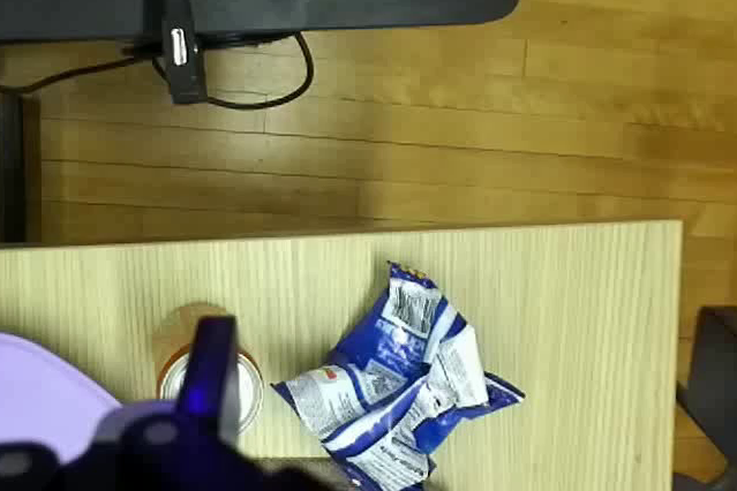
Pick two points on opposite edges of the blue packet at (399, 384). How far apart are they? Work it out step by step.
Physical size ≈ 12.1 cm
Endpoints: (326, 453), (467, 321)
Apparent size = √((467 - 326)² + (453 - 321)²) = 193 px
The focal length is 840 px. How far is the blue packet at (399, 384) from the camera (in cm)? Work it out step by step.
Distance from the camera = focal length × physical size / apparent size = 840 × 12.1 / 193 = 52.7 cm
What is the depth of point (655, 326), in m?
0.605
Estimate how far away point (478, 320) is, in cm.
57.9
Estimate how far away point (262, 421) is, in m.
0.559
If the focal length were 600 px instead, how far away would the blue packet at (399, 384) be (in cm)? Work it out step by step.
Distance from the camera = focal length × physical size / apparent size = 600 × 12.1 / 193 = 37.6 cm
